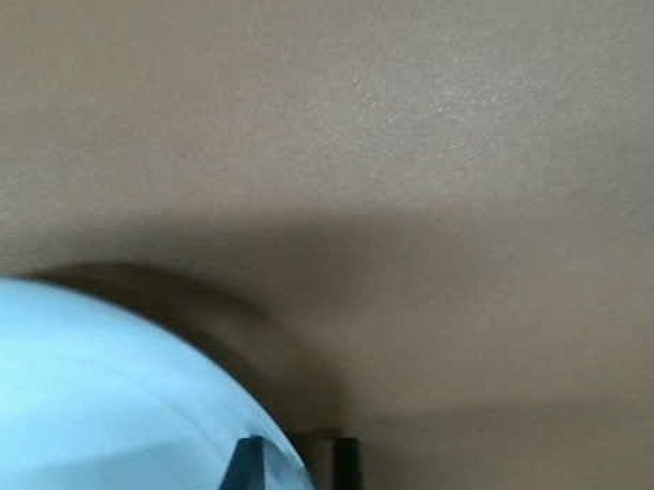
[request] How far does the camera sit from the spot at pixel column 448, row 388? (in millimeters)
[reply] 158 mm
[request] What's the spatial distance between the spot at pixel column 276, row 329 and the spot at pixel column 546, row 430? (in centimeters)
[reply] 8.6 cm
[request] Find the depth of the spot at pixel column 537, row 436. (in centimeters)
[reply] 15.8 cm
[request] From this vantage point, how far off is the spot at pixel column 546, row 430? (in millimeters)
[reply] 157 mm
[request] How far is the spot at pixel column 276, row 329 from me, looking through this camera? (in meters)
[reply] 0.159 m
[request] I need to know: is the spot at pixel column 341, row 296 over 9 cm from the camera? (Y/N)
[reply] Y
